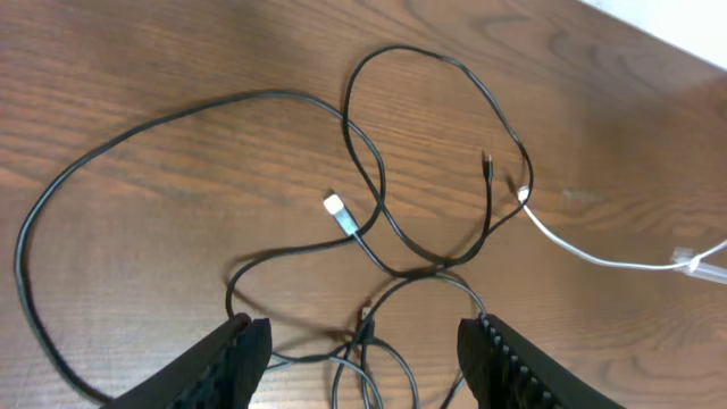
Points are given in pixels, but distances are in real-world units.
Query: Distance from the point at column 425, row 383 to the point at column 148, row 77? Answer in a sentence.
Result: A straight line from the point at column 148, row 77 to the point at column 425, row 383 would be 0.382 meters long.
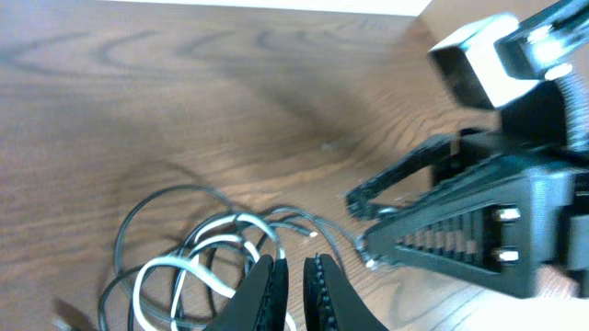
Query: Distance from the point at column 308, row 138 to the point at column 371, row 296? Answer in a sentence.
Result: A straight line from the point at column 371, row 296 to the point at column 308, row 138 would be 0.240 meters long.
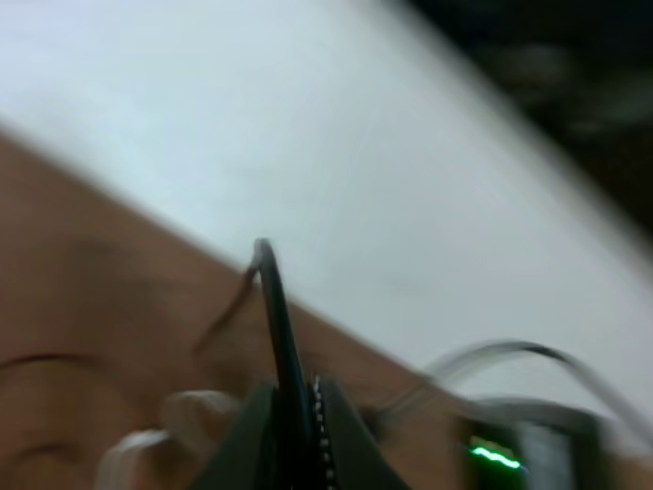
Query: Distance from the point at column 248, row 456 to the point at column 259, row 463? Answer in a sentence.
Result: A straight line from the point at column 259, row 463 to the point at column 248, row 456 would be 0.002 meters long.
